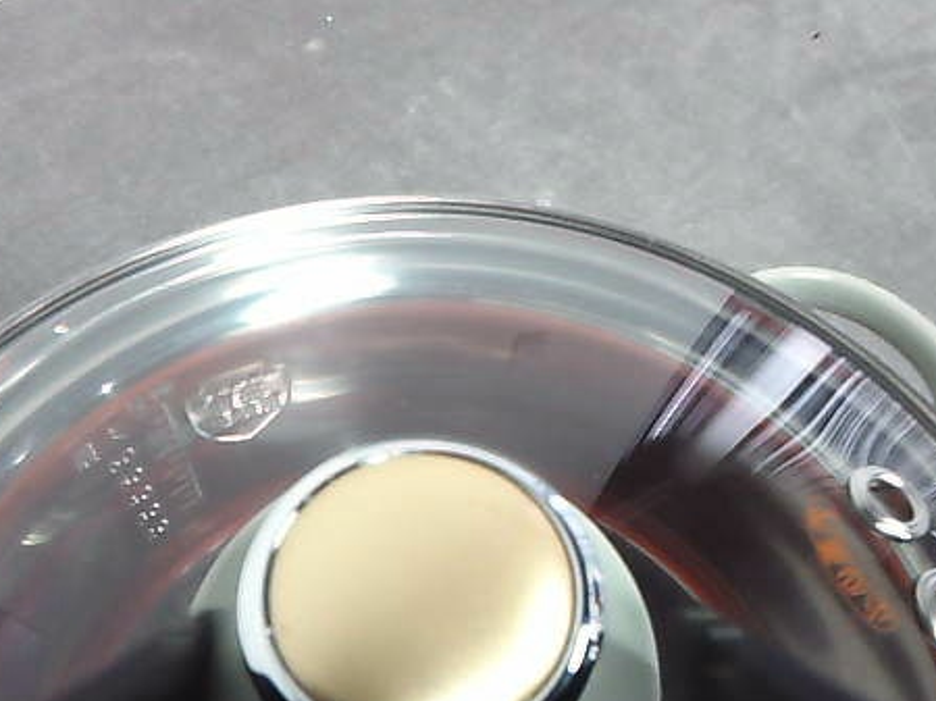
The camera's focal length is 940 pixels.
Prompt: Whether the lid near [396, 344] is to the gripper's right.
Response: No.

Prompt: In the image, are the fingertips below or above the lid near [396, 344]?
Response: The fingertips appear below the lid near [396, 344] in the image.

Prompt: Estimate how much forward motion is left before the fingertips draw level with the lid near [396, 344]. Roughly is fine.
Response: I'd say 0.10 meters.

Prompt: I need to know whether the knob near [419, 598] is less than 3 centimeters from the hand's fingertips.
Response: Yes.

